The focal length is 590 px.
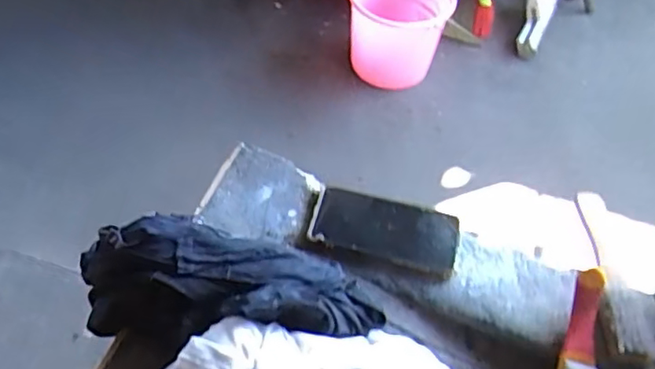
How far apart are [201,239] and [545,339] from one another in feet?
1.101

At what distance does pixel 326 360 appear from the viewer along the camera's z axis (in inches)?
17.29

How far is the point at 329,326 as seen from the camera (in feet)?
1.509

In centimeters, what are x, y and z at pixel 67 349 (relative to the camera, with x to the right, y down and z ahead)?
(-56.3, 35.7, 125.8)

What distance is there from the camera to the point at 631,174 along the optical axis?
1.976 m

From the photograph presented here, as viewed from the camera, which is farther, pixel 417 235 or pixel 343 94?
pixel 343 94

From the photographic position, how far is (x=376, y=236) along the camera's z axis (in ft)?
2.000

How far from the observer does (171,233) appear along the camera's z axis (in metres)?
0.503

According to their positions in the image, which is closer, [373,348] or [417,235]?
[373,348]

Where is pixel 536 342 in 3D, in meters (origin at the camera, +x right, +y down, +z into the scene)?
(0.198, 0.150, 0.577)

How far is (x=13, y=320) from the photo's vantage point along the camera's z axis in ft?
4.211

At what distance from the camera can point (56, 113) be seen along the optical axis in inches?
74.75

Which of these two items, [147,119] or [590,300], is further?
[147,119]

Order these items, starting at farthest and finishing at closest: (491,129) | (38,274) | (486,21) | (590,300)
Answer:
(486,21), (491,129), (38,274), (590,300)

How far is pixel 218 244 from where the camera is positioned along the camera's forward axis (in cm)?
50.2

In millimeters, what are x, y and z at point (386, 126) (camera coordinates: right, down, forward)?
(182, -181, 1861)

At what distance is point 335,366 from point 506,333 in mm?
218

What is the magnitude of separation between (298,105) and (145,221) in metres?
1.387

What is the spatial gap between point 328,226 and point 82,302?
914mm

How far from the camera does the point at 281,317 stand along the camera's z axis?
1.492ft

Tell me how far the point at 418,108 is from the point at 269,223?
132.0 cm

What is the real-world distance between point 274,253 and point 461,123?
142.4 cm

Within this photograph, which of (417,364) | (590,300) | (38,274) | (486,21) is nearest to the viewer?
(417,364)
